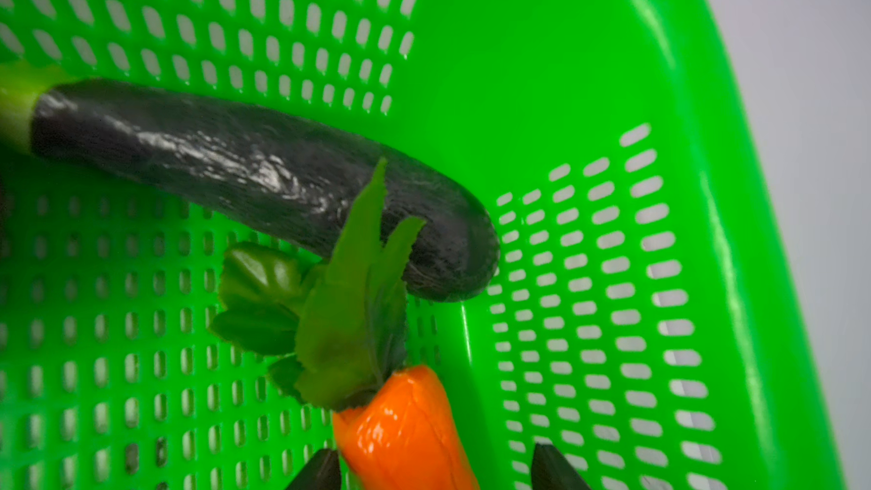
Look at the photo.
Keeping the green basket near [629, 348] where it is, which way must the dark long vegetable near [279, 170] be moved to reach it, right or left? Answer in JSON.
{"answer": "right"}
Which way, up or down in the image, would the green basket near [629, 348] have to slide to end up at the dark long vegetable? Answer in JSON.
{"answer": "up"}
Would 0.03 meters of travel straight ahead put the fingertips further forward than the green basket near [629, 348]? Answer in JSON.
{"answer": true}
